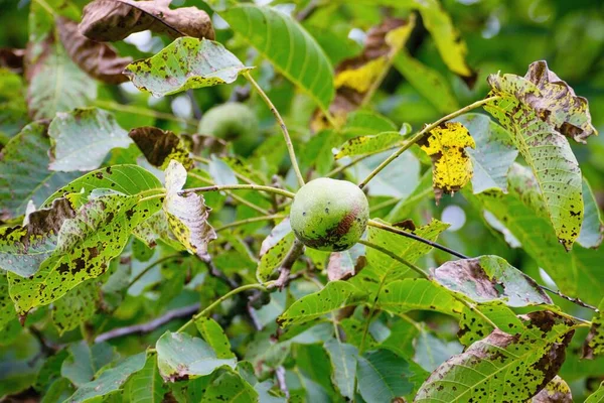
In the real world, how wide is the yellow leaf at [449, 157] (cm)?
2.8 cm
Let me know whether the green leaf at [543, 144] exceeds 5.9 cm in width. Return a boolean.
false
Can the hand, opened 2.3 cm, get around the unripe walnut at [329, 215]? Return a boolean.
false
Give me the width of the curled dry leaf at [92, 53], please. Report lengths in cm.
2.4 cm
Let me know the length of the leaf stem at [422, 136]. Report lengths in cm.
9.5 cm
For this image, determine the depth of the yellow leaf at [449, 157]. Report lengths in cm.
59.9 cm
